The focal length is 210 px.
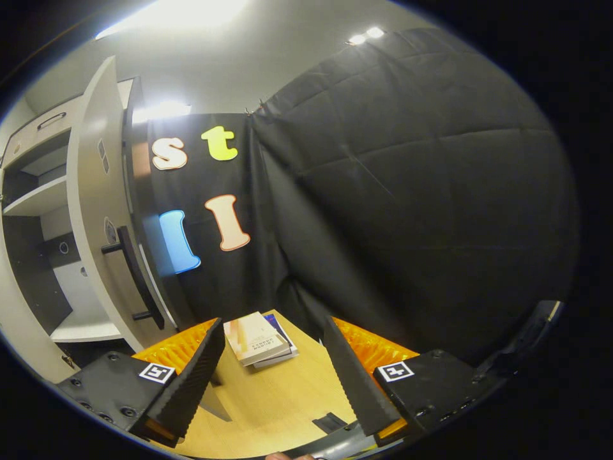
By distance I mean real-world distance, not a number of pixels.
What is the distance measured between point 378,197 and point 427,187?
18.1 cm

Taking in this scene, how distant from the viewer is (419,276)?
23.59 inches

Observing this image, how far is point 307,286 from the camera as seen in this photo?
104.0cm

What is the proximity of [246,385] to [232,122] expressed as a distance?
1525mm

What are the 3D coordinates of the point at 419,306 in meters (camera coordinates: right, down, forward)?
(0.429, 0.308, 0.618)

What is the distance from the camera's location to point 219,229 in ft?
3.08

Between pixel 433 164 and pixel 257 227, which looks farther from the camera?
pixel 257 227

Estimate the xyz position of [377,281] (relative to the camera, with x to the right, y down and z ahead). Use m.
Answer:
(0.292, 0.230, 0.765)

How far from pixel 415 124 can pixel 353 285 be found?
748 millimetres

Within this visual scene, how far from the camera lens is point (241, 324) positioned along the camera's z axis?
0.67 m

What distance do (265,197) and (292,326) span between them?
78.8 cm

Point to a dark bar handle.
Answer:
[136, 274]

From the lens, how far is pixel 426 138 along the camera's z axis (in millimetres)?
469

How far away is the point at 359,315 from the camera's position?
85.1 cm

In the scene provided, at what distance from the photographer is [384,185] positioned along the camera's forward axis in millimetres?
622

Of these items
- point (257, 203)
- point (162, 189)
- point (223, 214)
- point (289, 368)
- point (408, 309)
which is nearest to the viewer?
point (289, 368)

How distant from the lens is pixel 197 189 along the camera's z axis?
89.2 cm

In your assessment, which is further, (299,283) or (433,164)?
(299,283)
